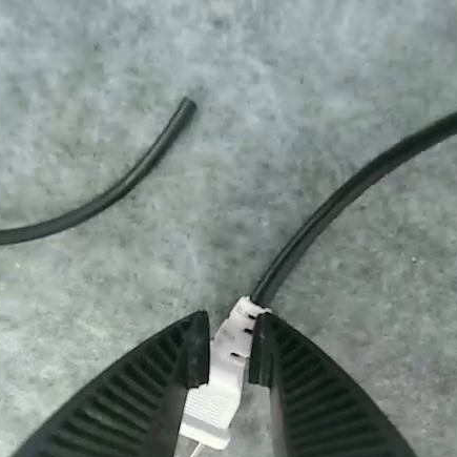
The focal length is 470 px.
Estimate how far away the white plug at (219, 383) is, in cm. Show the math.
Actual size ≈ 4.2 cm
Edge pixels: (200, 444), (246, 298)
Apparent size = √((246 - 200)² + (444 - 298)²) = 153 px
Distance from the camera = focal length × actual size / apparent size = 470 × 4.2 / 153 = 12.9 cm
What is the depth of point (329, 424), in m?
0.089
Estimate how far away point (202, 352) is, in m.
0.112
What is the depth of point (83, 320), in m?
0.127
